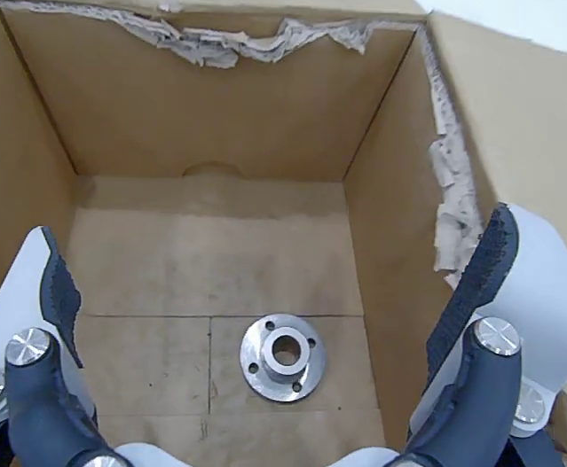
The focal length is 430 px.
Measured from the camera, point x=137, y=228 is 315 mm away.
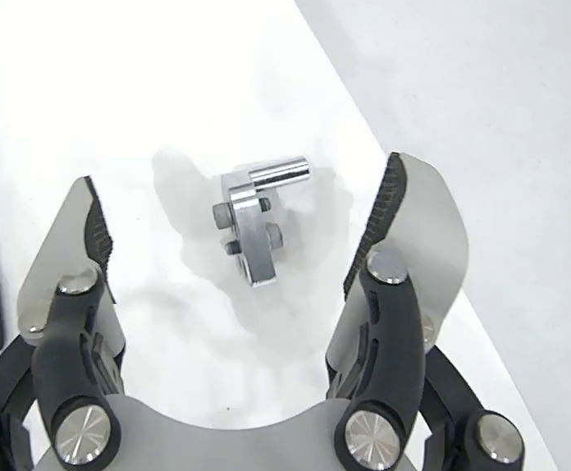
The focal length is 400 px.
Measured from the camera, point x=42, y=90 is 158 mm away.
